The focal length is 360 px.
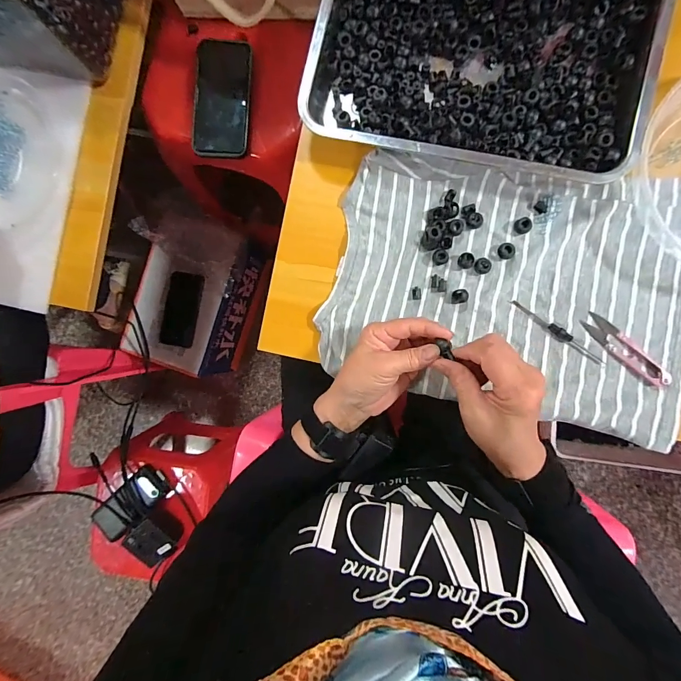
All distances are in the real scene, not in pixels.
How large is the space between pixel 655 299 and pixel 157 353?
863 millimetres

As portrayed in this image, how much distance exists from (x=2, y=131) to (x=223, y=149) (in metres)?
0.312

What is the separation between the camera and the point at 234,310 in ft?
2.842

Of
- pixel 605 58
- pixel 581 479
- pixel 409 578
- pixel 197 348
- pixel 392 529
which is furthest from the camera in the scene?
pixel 581 479

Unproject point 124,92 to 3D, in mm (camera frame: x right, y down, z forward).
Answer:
(-307, -352, 513)

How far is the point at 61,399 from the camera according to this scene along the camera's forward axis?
69.6cm

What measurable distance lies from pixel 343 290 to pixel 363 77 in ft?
0.792

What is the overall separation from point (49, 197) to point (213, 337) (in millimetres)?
388

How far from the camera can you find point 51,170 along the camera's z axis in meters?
0.505

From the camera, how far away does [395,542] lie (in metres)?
0.277

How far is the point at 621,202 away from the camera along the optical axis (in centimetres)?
38.5

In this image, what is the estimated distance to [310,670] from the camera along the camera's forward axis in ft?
0.532

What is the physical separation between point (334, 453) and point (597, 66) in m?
0.500

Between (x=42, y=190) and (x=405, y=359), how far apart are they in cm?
55.8

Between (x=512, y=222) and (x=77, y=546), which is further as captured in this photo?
(x=77, y=546)

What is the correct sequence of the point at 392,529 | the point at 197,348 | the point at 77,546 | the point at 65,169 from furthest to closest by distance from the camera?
the point at 77,546 > the point at 197,348 > the point at 65,169 > the point at 392,529

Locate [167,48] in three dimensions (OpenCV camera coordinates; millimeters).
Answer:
(-266, -448, 554)

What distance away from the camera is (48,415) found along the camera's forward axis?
0.673m

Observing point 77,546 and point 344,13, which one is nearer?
point 344,13

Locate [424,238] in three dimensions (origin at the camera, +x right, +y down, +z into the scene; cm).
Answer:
(9.4, -11.5, 40.7)

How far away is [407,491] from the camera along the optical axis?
1.183 feet

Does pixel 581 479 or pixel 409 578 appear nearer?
pixel 409 578

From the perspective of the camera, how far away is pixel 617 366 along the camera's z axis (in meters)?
0.390
